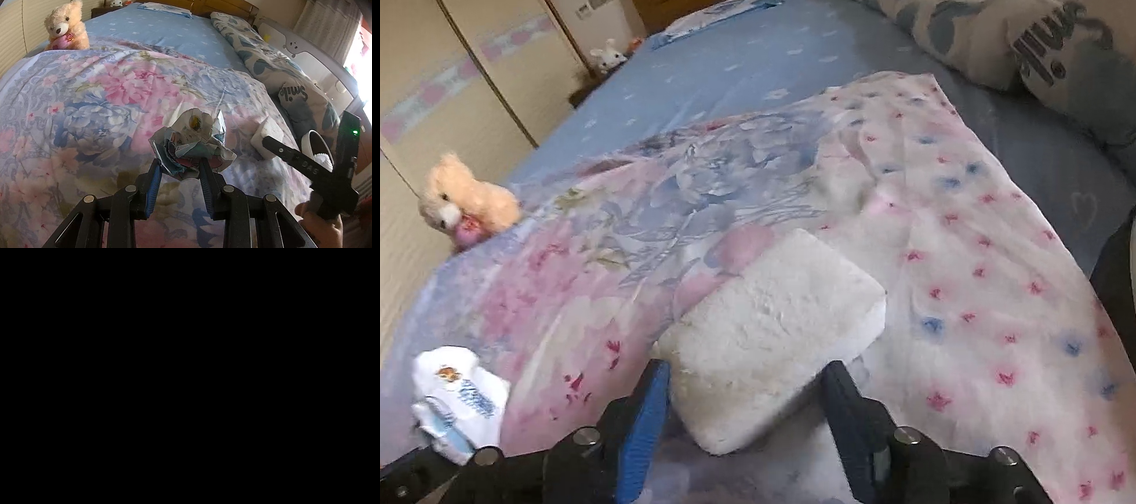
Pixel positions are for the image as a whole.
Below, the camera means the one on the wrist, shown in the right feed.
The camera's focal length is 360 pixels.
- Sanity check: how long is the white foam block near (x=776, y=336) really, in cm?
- ~8.3 centimeters
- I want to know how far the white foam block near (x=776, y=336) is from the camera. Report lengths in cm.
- ~11.9 centimeters
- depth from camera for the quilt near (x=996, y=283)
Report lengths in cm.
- ~12.1 centimeters
